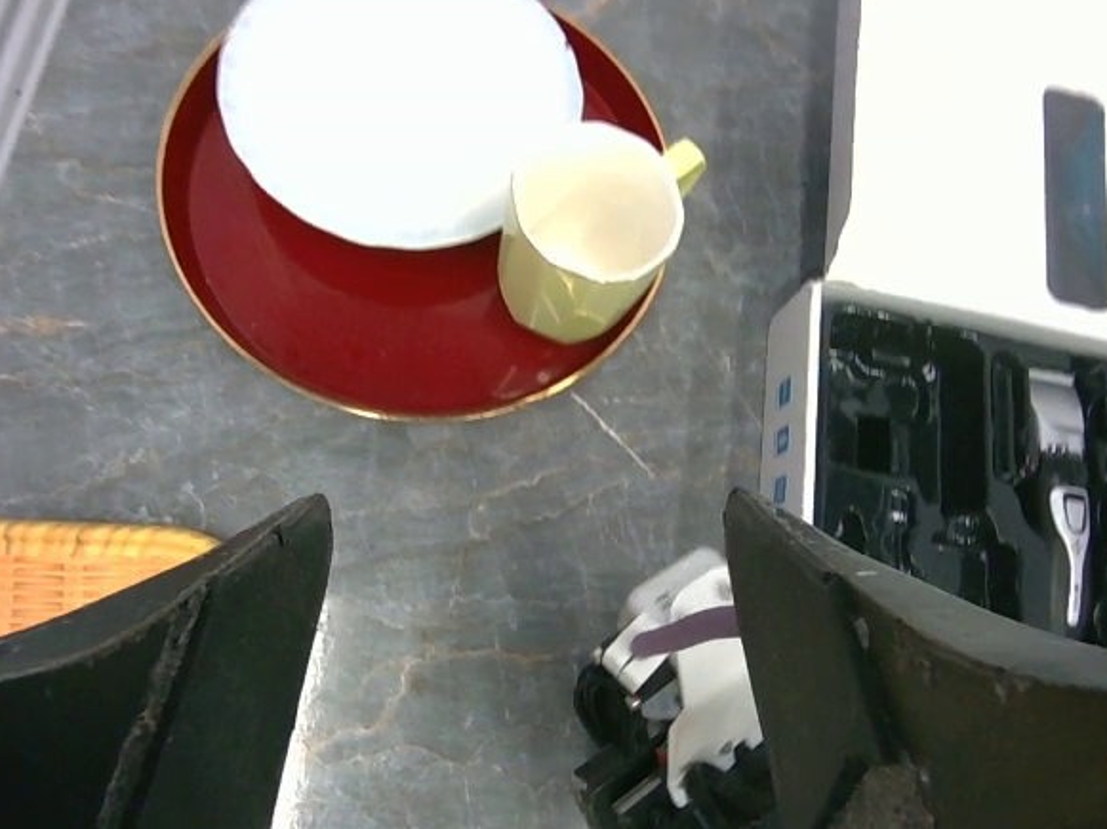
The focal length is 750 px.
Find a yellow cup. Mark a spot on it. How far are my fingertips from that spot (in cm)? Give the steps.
Where the fingertips would meet: at (528, 513), depth ≈ 14.9 cm
Yellow cup: at (583, 246), depth ≈ 40.6 cm
Forward = object depth - fingertip depth = 40.6 - 14.9 = 25.7 cm
Right of the fingertips ≈ 2.7 cm
Down from the fingertips ≈ -11.3 cm
Total distance = √(forward² + right² + down²) = √(25.7² + 2.7² + (-11.3)²) = 28.2 cm
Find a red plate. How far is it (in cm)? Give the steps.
Location: (300, 324)
Opposite edges: (158, 160), (572, 384)
Apparent size = √((572 - 158)² + (384 - 160)²) = 471 px
Actual size ≈ 26.7 cm
Depth = focal length × actual size / apparent size = 750 × 26.7 / 471 = 42.5 cm
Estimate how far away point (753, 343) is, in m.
0.47
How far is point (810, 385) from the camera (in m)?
0.40
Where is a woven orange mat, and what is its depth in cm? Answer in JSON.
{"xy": [31, 570], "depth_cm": 36.2}
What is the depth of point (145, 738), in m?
0.08
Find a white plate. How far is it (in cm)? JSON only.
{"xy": [395, 94], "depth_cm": 45.4}
